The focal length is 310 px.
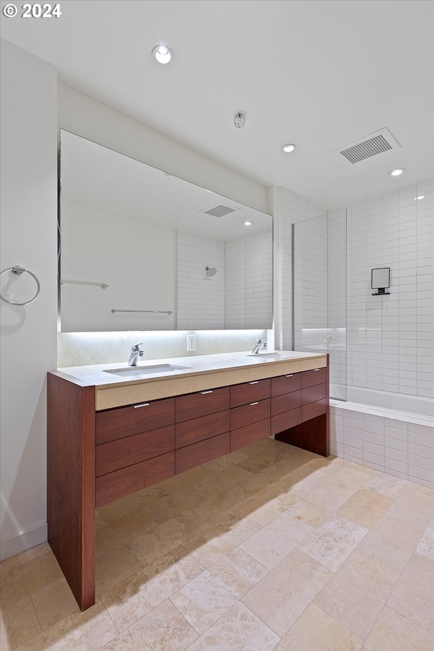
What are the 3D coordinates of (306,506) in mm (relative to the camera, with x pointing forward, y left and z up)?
(1976, -571, -1162)

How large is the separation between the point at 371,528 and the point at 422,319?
7.69 feet

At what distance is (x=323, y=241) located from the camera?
349 centimetres

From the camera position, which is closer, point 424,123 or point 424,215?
point 424,123

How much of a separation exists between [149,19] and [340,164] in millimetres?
1981

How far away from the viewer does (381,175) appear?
3.05 metres

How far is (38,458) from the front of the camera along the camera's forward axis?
1.66m

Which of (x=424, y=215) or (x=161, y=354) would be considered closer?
(x=161, y=354)

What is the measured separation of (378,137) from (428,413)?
2.68m

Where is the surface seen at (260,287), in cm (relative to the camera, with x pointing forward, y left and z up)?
(312, -44, 38)

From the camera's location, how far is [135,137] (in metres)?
2.20

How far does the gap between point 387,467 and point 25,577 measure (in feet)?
8.00

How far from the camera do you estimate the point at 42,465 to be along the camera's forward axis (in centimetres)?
167

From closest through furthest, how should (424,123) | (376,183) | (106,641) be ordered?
(106,641), (424,123), (376,183)

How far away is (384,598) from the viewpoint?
1.32 metres

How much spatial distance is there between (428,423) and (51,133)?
3139 millimetres

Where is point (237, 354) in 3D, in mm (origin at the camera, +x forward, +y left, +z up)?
(2918, -196, -273)

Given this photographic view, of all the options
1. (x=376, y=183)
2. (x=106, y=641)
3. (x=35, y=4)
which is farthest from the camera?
(x=376, y=183)

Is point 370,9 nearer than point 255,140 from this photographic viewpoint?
Yes

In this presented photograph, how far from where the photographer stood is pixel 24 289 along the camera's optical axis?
164cm

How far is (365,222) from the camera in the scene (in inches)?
145

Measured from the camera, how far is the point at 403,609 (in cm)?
127

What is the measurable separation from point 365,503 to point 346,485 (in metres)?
0.23
